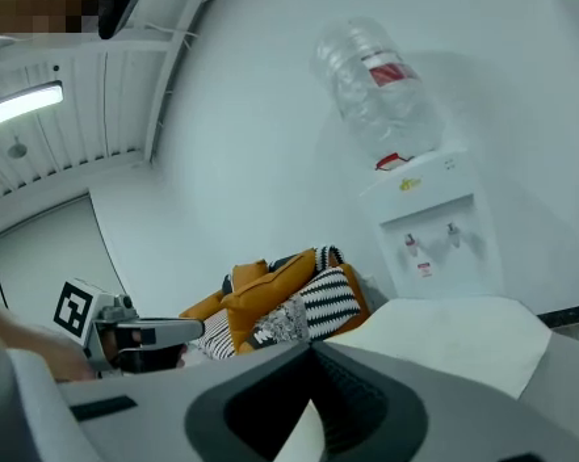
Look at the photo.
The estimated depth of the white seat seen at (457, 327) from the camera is 32 centimeters.
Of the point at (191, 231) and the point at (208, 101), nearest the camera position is the point at (208, 101).
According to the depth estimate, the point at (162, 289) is 242 centimeters from the camera.
